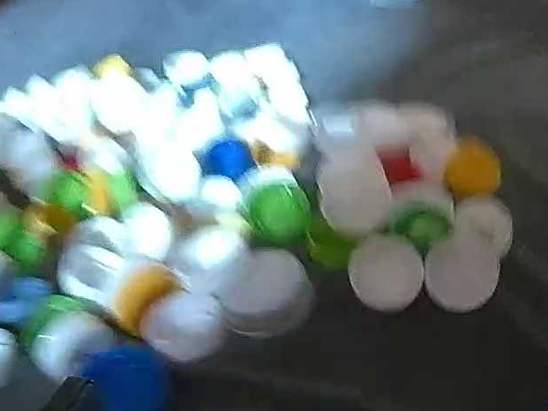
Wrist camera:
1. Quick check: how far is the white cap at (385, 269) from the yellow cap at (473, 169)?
approx. 0.084 m
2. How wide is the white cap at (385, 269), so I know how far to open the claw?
approx. 0.030 m
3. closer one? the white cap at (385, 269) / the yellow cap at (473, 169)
the white cap
